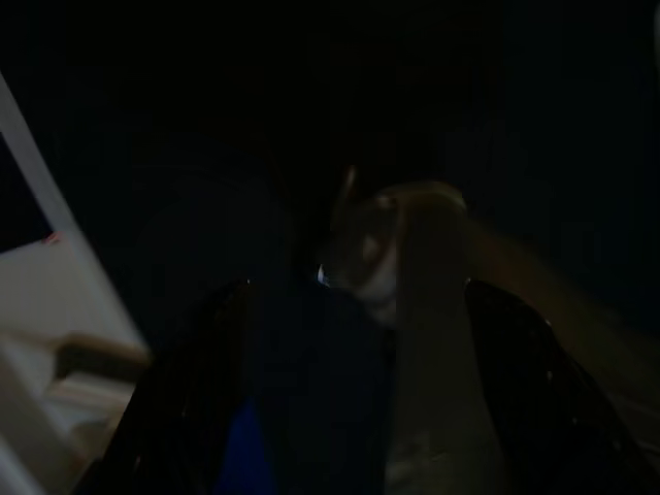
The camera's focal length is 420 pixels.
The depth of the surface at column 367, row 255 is 10.6 inches.
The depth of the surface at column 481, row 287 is 4.0 inches.
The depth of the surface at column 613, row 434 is 2.4 inches.
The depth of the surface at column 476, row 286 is 4.1 inches.
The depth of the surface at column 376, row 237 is 10.6 inches.
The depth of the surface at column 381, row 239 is 10.4 inches.
